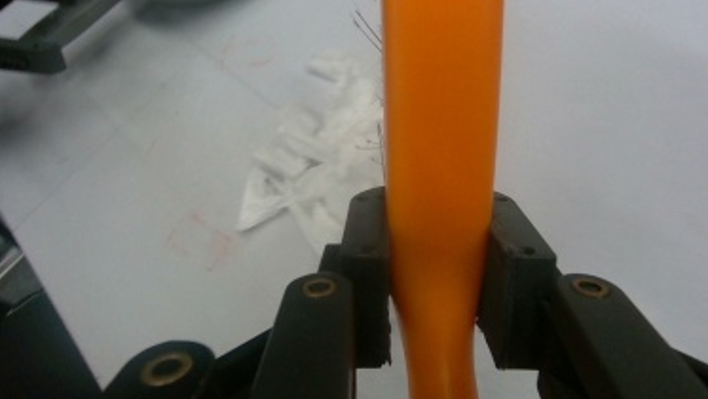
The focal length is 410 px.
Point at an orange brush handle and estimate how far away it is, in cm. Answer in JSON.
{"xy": [441, 4], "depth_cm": 7.3}
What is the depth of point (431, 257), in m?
0.09
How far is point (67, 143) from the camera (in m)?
0.33
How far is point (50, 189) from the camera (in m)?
0.32
